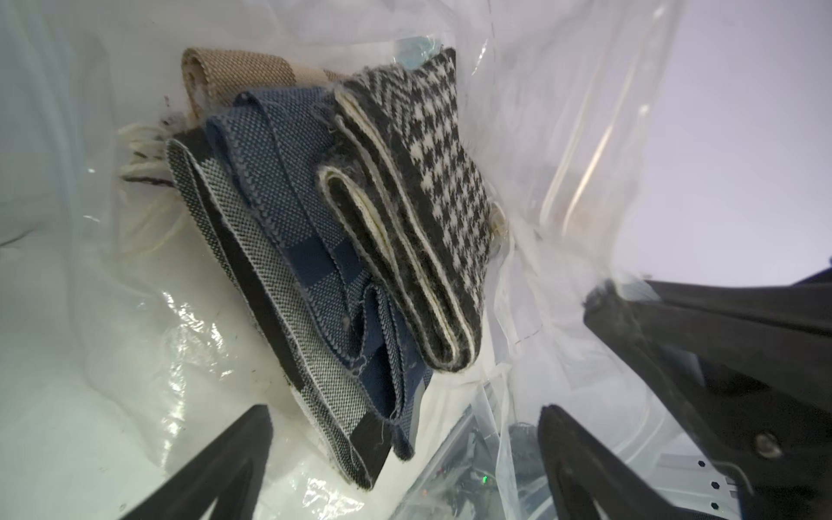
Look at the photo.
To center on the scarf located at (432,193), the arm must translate right.
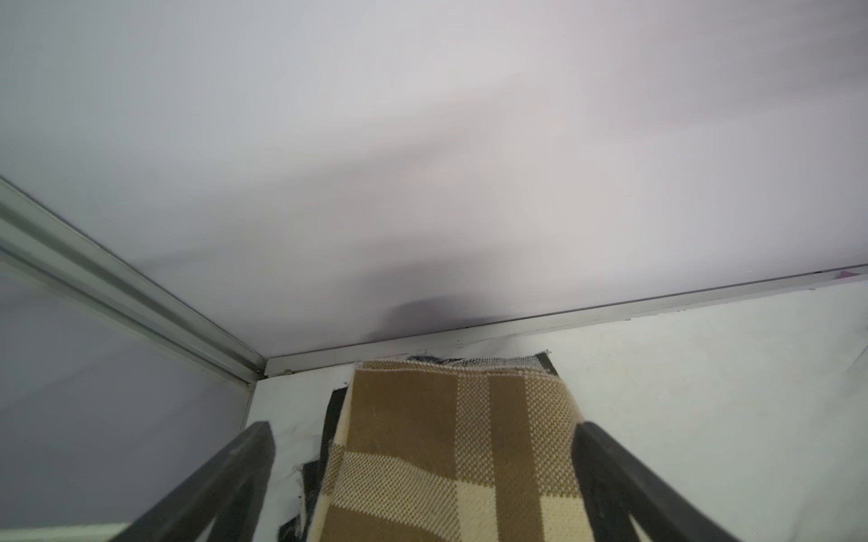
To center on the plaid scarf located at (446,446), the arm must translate right.
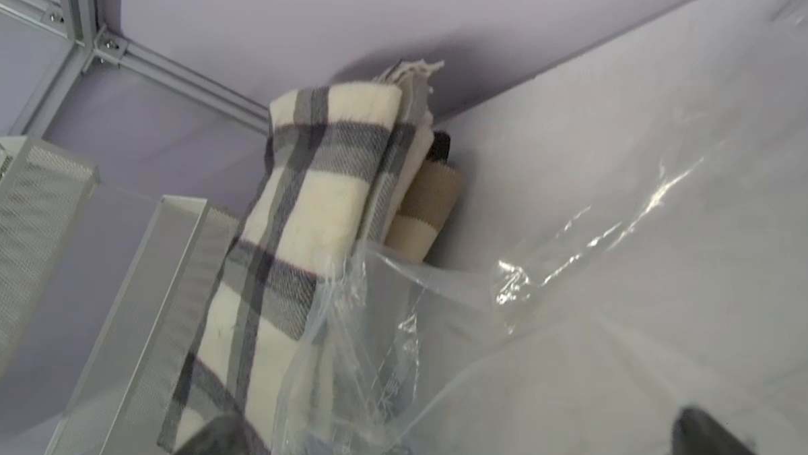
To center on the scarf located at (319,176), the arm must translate left.
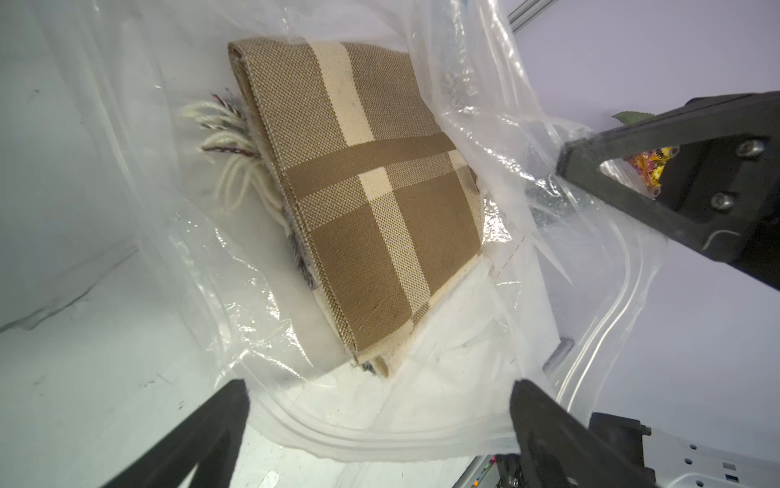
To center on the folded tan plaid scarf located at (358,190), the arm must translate left.
